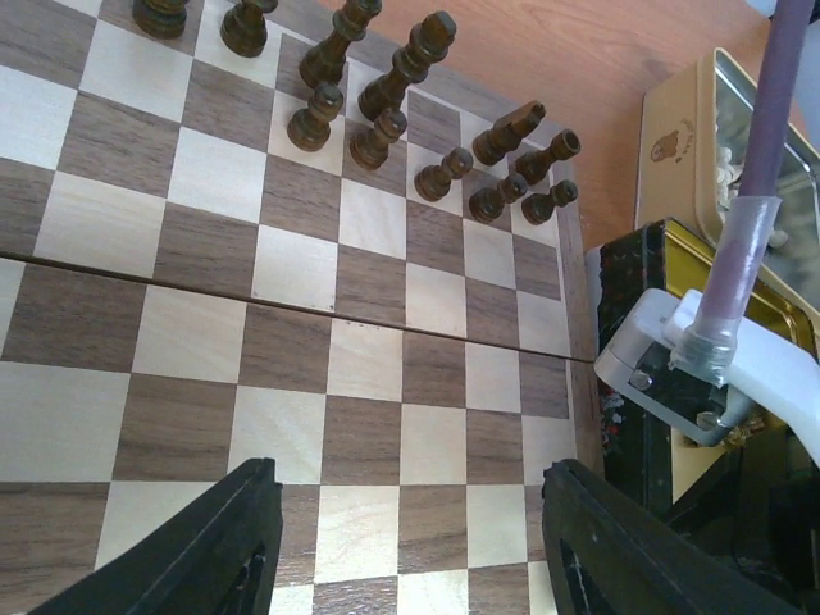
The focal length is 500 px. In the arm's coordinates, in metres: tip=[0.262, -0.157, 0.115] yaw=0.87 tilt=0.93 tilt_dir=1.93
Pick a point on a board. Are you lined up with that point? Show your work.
Board: at (226, 295)
Going straight down, the gripper lands at: (277, 489)
Error right in the image ≈ -0.023 m
Error up in the image ≈ 0.062 m
Image right, in the arm's axes = (cos(yaw), sin(yaw)) = (cos(0.87), sin(0.87)) = (0.645, 0.764)
Image up, in the arm's axes = (-sin(yaw), cos(yaw)) = (-0.764, 0.645)
Move = error right × image right + error up × image up = -0.023 × (0.645, 0.764) + 0.062 × (-0.764, 0.645) = (-0.062, 0.022) m
Target = tip + move = (0.262, -0.157) + (-0.062, 0.022) = (0.200, -0.135) m
Distance to move = √((-0.062)² + 0.022²) = 0.066 m
Lined up (within 0.02 m)? 0.066 ≥ 0.02, so no
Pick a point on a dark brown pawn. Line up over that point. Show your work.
Dark brown pawn: at (309, 127)
Going straight down, the gripper lands at: (277, 489)
Error right in the image ≈ -0.003 m
Error up in the image ≈ 0.129 m
Image right, in the arm's axes = (cos(yaw), sin(yaw)) = (cos(0.87), sin(0.87)) = (0.645, 0.764)
Image up, in the arm's axes = (-sin(yaw), cos(yaw)) = (-0.764, 0.645)
Move = error right × image right + error up × image up = -0.003 × (0.645, 0.764) + 0.129 × (-0.764, 0.645) = (-0.100, 0.081) m
Target = tip + move = (0.262, -0.157) + (-0.100, 0.081) = (0.162, -0.076) m
Distance to move = √((-0.100)² + 0.081²) = 0.129 m
Lined up already (within 0.02 m)? 0.129 ≥ 0.02, so no
